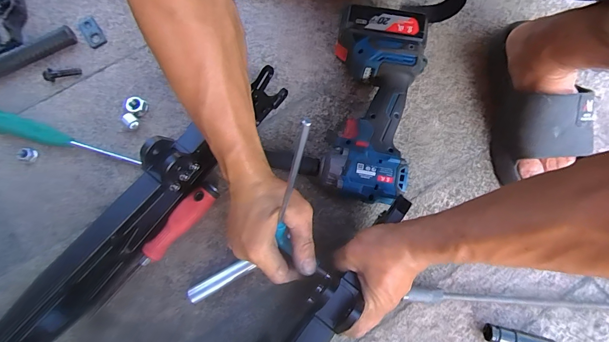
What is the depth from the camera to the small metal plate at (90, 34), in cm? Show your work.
Edges: (83, 18), (101, 46)
Physical size parallel to the image plane: about 5.1 cm
Size in the image = sqrt((101 - 83)^2 + (46 - 18)^2) = 33 px
Focal length: about 340 px
Depth = focal length * physical size / size in the image = 340 * 5.1 / 33 = 52.5 cm
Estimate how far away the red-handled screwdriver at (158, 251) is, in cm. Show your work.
Edges: (216, 187), (93, 314)
Physical size parallel to the image plane: about 22.1 cm
Size in the image = sqrt((216 - 93)^2 + (314 - 187)^2) = 177 px
Depth = focal length * physical size / size in the image = 340 * 22.1 / 177 = 42.5 cm
